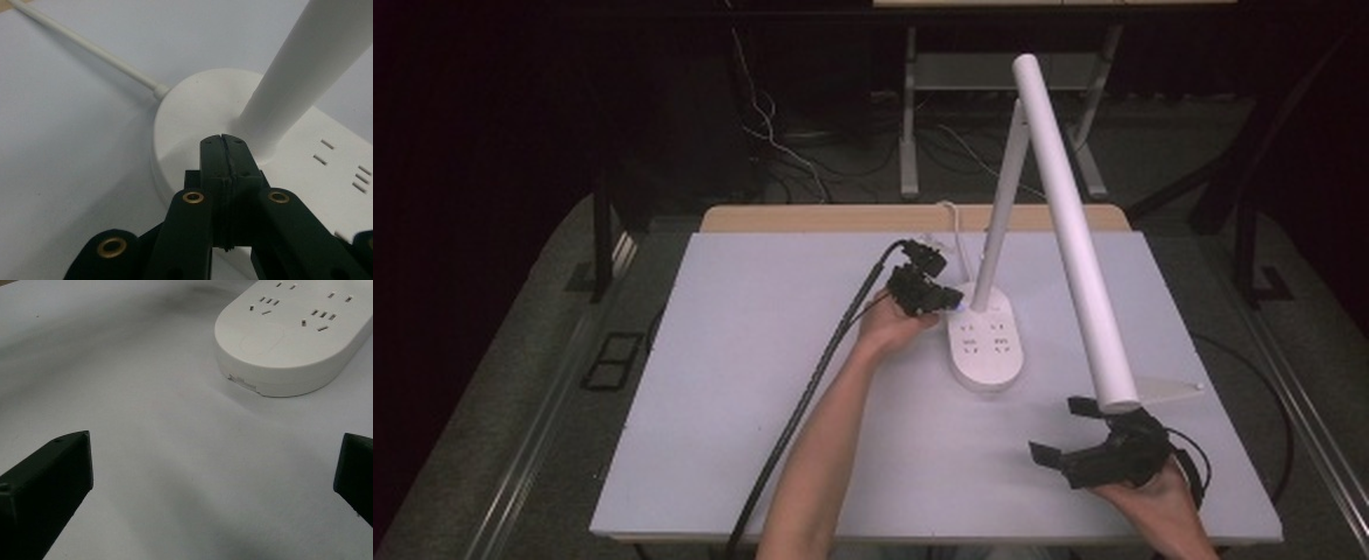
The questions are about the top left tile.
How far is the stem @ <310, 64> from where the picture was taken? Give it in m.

0.076 meters

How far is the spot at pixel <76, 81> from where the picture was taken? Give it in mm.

169 millimeters

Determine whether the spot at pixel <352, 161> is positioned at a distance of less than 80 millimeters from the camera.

no

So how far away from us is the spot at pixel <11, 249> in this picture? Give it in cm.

11.9 centimeters

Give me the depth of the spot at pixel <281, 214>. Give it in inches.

2.5 inches

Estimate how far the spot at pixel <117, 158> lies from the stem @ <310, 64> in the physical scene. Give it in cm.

11.1 centimeters

